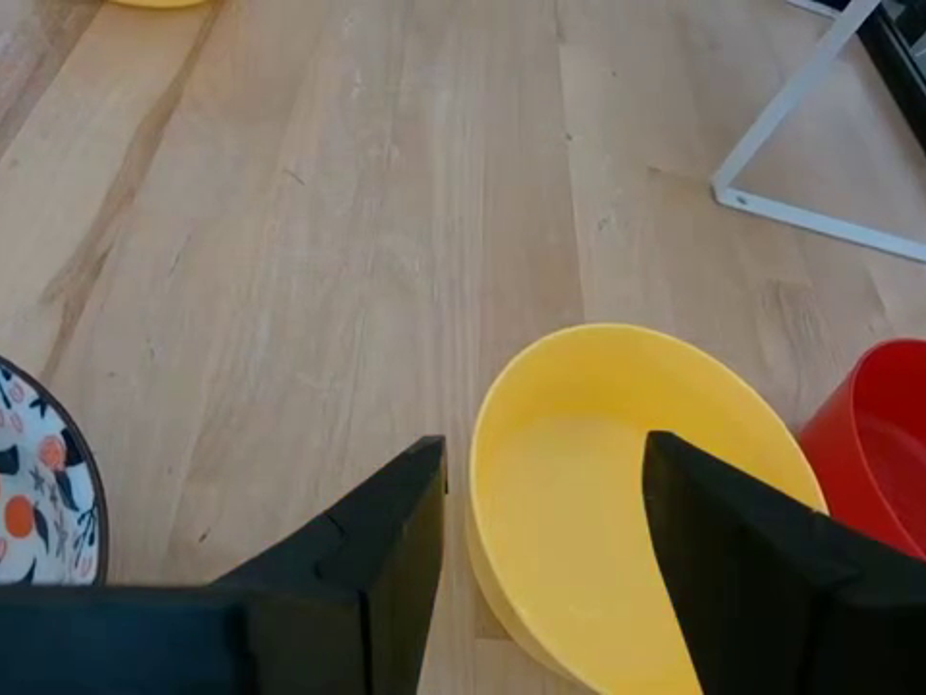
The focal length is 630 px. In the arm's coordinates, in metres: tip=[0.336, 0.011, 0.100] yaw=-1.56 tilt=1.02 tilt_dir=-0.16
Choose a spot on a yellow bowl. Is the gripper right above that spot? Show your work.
Yellow bowl: at (606, 383)
Going straight down, the gripper lands at: (422, 605)
Gap right in the image ≈ 0.059 m
Gap up in the image ≈ 0.075 m
Image right, in the arm's axes = (cos(yaw), sin(yaw)) = (cos(-1.56), sin(-1.56)) = (0.011, -1.000)
Image up, in the arm's axes = (-sin(yaw), cos(yaw)) = (1.000, 0.011)
Move = gap right * image right + gap up * image up = 0.059 * (0.011, -1.000) + 0.075 * (1.000, 0.011) = (0.076, -0.058) m
New position = tip + move = (0.336, 0.011) + (0.076, -0.058) = (0.412, -0.047) m
Distance to move = sqrt(0.076^2 + (-0.058)^2) = 0.096 m
Lined up (within 0.02 m)? 0.096 >= 0.02, so no
